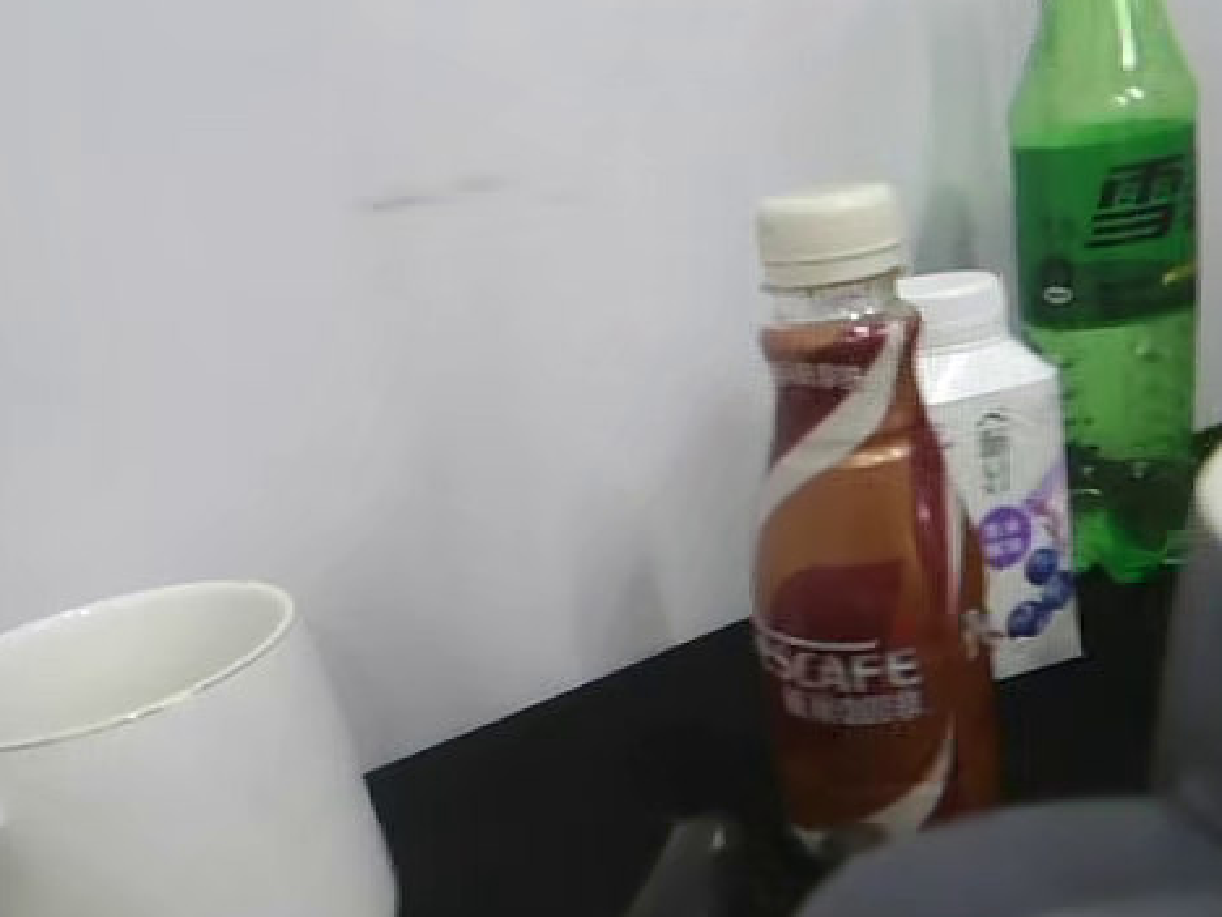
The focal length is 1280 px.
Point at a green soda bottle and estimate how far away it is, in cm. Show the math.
Location: (1105, 103)
Edges: (1022, 284), (1197, 284)
Apparent size = 1197 - 1022 = 175 px
Real size ~ 5.5 cm
Depth = focal length * real size / apparent size = 1280 * 5.5 / 175 = 40.2 cm
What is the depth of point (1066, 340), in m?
0.424
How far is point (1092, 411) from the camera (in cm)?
43.0
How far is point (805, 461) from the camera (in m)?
0.283
